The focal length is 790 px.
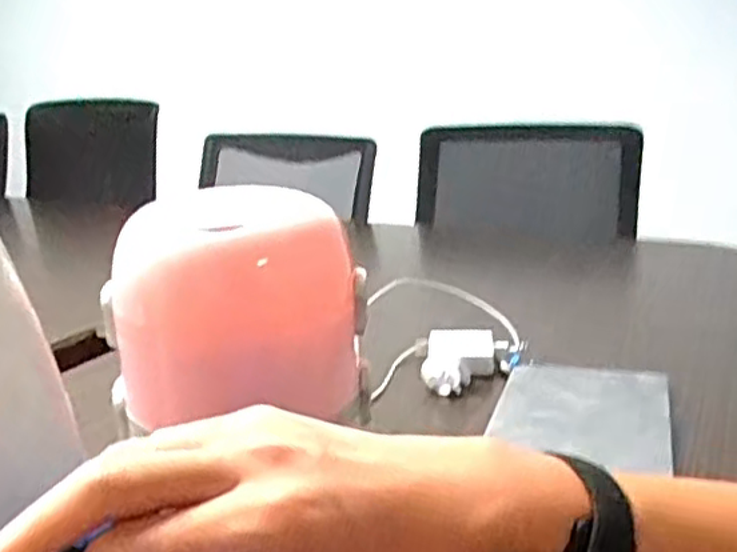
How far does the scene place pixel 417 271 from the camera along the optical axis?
160.5cm

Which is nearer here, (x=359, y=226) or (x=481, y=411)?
(x=481, y=411)

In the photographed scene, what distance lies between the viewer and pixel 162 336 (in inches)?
19.28

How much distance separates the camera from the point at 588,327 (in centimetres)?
154.0

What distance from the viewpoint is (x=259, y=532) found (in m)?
0.237

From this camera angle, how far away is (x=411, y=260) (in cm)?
158.9

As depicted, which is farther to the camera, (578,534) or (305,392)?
(305,392)

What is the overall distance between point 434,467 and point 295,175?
5.033 ft

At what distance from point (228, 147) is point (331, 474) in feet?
5.198

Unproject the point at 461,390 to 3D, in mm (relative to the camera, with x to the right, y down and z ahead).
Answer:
(89, 110, 756)

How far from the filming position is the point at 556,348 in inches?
63.58

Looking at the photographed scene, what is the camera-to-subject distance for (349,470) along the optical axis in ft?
0.895

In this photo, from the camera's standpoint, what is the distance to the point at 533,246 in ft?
4.633

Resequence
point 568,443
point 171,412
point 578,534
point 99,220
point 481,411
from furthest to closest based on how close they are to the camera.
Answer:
point 99,220
point 481,411
point 568,443
point 171,412
point 578,534

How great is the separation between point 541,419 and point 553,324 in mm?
913

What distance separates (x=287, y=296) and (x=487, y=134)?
1.230 metres

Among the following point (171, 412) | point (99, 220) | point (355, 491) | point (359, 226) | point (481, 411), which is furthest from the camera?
point (99, 220)

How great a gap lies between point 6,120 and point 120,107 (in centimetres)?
44.6

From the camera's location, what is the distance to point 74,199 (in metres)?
2.026

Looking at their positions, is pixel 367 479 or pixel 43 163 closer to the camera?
pixel 367 479

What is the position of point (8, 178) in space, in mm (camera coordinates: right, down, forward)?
(-958, -261, 2095)

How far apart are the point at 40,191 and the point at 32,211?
6.1 cm

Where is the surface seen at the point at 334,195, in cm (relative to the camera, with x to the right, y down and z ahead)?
(-7.8, -18.5, 180.4)
